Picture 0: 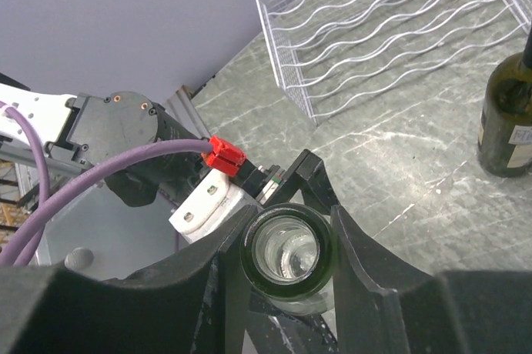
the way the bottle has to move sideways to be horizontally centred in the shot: left.
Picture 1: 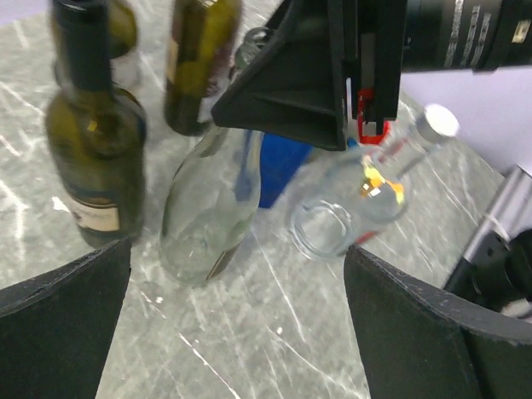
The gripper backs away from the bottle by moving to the right.
